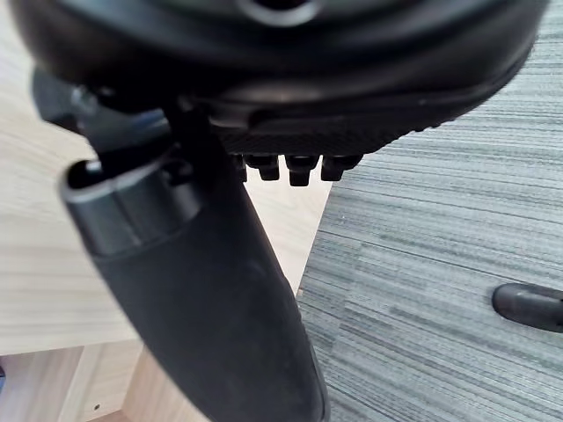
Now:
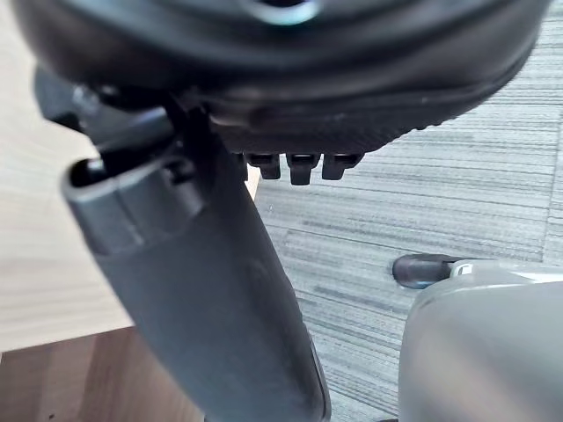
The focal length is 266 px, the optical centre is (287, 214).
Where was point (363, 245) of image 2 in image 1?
[454, 268]
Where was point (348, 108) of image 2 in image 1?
on the gripper
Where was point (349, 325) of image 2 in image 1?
[432, 356]
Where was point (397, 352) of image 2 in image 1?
[489, 394]
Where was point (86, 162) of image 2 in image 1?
on the gripper
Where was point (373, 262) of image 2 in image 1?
[465, 288]
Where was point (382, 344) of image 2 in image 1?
[471, 382]
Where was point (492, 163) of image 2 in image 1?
out of view
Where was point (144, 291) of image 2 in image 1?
on the gripper
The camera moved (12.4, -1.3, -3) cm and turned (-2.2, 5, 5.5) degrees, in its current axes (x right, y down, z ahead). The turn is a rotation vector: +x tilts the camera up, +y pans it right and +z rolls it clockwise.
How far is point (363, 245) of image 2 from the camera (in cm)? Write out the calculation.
Match in image 1: (454, 268)
Lens distortion: small
Without the rotation = (454, 268) rotated by (2.2, -5, -5.5) degrees = (426, 241)
Disparity in x = 426 − 363 = 63 px
Pixels from centre = 426 − 287 = 139 px
Depth = (focal length × move right − pixels from centre × move ahead) ÷ disparity = (266 × 12.4 − 139 × (-3)) ÷ 63 = (3298.4 − (-417)) ÷ 63 = 3715.4 ÷ 63 = 59.0 cm
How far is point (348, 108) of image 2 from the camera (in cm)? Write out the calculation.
Match in image 1: it moves with the camera, so can't triangulate
Estimated depth ≈ 5.7 cm
